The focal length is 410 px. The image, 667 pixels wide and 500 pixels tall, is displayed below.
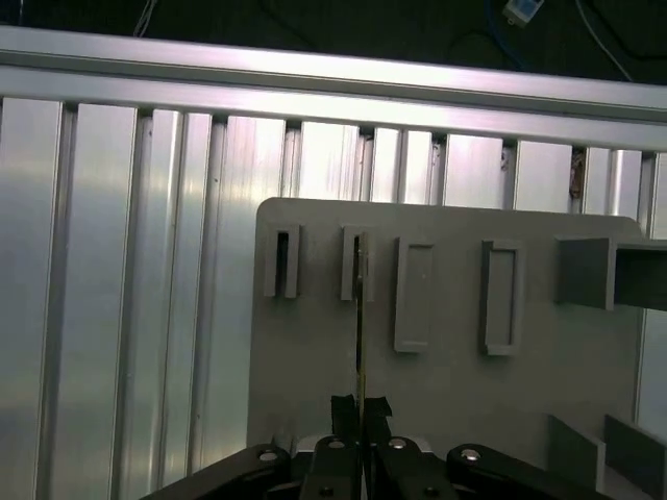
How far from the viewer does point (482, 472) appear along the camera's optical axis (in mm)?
101

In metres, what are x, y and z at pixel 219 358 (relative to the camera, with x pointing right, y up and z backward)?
(-0.061, -0.056, -0.221)

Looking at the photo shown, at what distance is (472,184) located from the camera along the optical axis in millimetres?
224

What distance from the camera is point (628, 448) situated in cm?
20.3

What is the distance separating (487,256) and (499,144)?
6.5cm

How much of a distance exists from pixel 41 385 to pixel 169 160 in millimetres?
138

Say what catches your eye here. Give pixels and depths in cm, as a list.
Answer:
- fixture plate [459, 396]: 21.6 cm

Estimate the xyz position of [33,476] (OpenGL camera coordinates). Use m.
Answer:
(-0.158, -0.117, -0.215)

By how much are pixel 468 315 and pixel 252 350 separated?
11.4 centimetres

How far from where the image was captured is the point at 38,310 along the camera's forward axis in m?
0.22

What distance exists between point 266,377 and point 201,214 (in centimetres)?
9.3

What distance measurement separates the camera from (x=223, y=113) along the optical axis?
221 millimetres

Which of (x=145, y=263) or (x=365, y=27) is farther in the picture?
(x=365, y=27)

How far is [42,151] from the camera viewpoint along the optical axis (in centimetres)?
21.7

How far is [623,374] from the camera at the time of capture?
22.0cm

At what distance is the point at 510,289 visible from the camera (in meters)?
0.21

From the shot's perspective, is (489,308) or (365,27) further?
(365,27)
